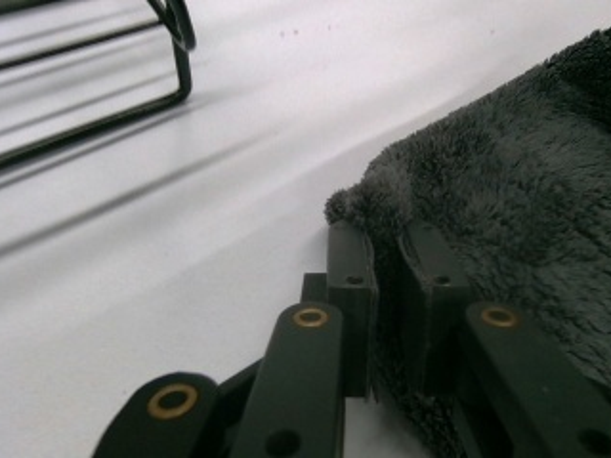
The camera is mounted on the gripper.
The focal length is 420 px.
(1) Estimate the distance between the camera and pixel x=254, y=315. Reply in plain English.
Solution: Roughly 11.5 cm.
(2) Please tell me the depth of pixel x=172, y=96 as seen from the camera. Reply in plain English.
Solution: 14.4 cm from the camera.
(3) In this photo, does pixel x=107, y=260 lie less than 23 cm from the point the shot was taken from?
Solution: Yes
(4) What's the camera depth reading for pixel x=243, y=382? Reply in plain English.
Solution: Pixel x=243, y=382 sits about 6.8 cm away.
(5) How far from the camera would you say pixel x=18, y=439 is? Reply in plain English.
Solution: It's roughly 9.7 cm from the lens.
(6) Need depth of pixel x=20, y=252 from the camera. Reply in plain English.
Solution: 11.6 cm or so.
(7) How far does the camera sit from pixel x=197, y=256? Reply in plain English.
Solution: I'd estimate 12.1 cm.
